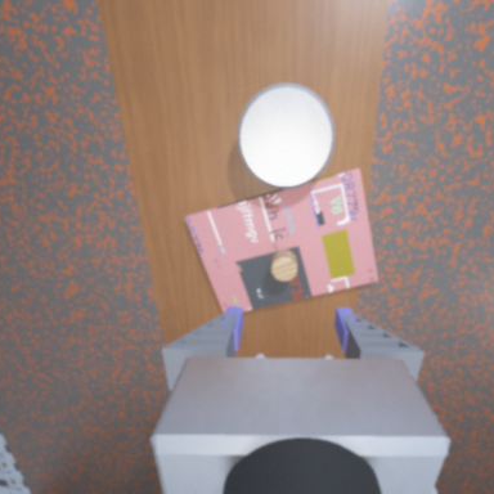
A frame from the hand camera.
Tell me the horizontal and vertical moves to align the end effector with the can near (286, 135). -> Left 0.1 cm, then up 12.3 cm.
Give the end-effector-frame move to the cylinder near (283, 265), all three parts. -> Left 0.2 cm, then up 0.1 cm, then forward 8.3 cm.
Would moving the gripper 20 cm in its pointing direction leave it still before the book? (Y/N) -> N.
Gripper aimed at the book, within 1.8 cm? (Y/N) -> N.
Fingertips to the point at (129, 80), what's the distance? -> About 25.5 cm.
